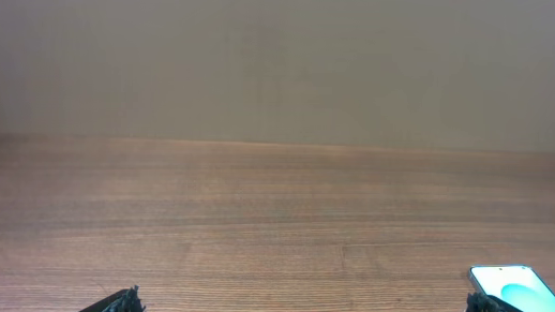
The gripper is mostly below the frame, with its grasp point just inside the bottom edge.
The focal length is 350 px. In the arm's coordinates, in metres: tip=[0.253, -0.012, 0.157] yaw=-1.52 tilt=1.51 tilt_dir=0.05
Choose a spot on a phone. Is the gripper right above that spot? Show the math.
Phone: at (512, 283)
Going straight down, the gripper lands: below the picture
Offset right in the picture ≈ 0.212 m
Offset up in the picture ≈ 0.186 m
Picture right, in the arm's axes = (cos(yaw), sin(yaw)) = (cos(-1.52), sin(-1.52)) = (0.051, -0.999)
Picture up, in the arm's axes = (-sin(yaw), cos(yaw)) = (0.999, 0.051)
Move = offset right × picture right + offset up × picture up = 0.212 × (0.051, -0.999) + 0.186 × (0.999, 0.051) = (0.197, -0.202) m
Goal = tip + move = (0.253, -0.012) + (0.197, -0.202) = (0.450, -0.214) m
Distance to move = √(0.197² + (-0.202)²) = 0.282 m
Lined up (within 0.02 m)? 0.282 ≥ 0.02, so no
